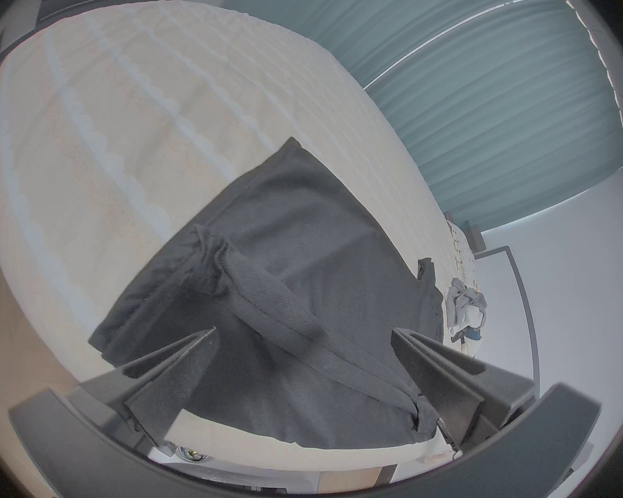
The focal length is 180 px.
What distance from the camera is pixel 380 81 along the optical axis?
1.015 metres

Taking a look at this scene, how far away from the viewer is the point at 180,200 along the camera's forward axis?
4.70 inches

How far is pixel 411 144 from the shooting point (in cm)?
126.9

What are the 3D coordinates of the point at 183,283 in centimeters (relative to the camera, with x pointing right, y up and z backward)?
(-8.3, -2.3, -10.3)

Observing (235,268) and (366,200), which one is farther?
(366,200)

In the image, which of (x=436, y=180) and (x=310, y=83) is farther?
(x=436, y=180)

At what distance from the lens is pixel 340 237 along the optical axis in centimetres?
22.2

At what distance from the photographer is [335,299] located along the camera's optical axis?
0.189 meters

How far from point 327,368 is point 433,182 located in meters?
1.798

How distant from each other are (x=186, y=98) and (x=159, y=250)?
0.168 meters

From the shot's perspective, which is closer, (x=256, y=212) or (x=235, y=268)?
(x=235, y=268)

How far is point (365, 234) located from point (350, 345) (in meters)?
0.153

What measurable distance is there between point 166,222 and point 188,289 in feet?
0.168

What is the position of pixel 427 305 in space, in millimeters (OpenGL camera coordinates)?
(285, -138, -402)

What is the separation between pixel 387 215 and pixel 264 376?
36.4 cm

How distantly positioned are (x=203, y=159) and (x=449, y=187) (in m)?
1.888

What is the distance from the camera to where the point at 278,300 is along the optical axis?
13.9 centimetres

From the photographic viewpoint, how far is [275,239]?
16.2cm

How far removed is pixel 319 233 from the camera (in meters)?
0.200

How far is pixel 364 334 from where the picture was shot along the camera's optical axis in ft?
0.672

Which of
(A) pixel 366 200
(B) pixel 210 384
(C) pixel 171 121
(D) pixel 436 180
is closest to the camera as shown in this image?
(B) pixel 210 384

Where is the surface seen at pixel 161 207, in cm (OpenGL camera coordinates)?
(-11.0, 3.0, -10.8)

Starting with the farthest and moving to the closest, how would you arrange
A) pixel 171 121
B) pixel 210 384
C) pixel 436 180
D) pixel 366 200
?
pixel 436 180 > pixel 366 200 > pixel 171 121 > pixel 210 384
